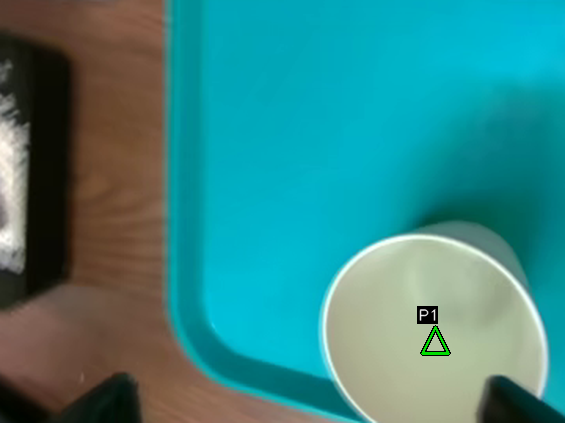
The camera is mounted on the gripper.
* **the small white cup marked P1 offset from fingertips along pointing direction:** 11.7 centimetres
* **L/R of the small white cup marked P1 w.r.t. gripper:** right
